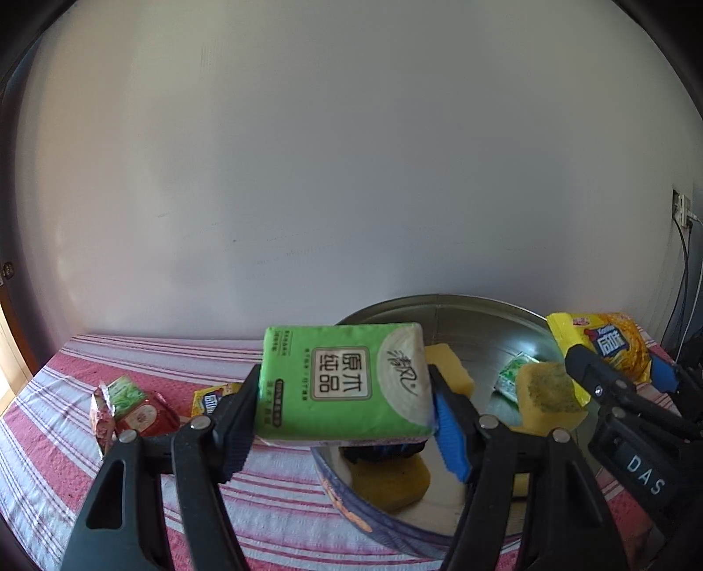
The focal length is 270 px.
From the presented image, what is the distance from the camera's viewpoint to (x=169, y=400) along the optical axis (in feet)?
0.798

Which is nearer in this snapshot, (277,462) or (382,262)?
(277,462)

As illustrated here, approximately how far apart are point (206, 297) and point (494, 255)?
0.387 m

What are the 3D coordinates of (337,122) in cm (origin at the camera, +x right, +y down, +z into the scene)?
(-0.8, -19.1, 24.3)

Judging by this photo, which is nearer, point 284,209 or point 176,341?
point 284,209

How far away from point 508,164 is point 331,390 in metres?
0.321

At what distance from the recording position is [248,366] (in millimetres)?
303

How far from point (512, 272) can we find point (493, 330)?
0.090 meters

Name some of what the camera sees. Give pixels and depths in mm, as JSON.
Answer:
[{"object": "round metal tin", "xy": [462, 308], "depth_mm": 299}]

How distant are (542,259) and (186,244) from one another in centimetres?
48.5

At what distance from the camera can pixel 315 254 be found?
311 mm

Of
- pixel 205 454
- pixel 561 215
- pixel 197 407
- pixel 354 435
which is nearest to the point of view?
pixel 205 454

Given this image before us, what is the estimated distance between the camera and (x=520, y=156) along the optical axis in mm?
242

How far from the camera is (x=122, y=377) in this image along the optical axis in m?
0.231

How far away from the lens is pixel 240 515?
139 mm

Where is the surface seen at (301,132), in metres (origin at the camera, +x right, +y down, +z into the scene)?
(-0.047, -0.183, 0.249)

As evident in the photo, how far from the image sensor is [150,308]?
0.352 metres

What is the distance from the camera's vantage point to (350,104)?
9.17 inches
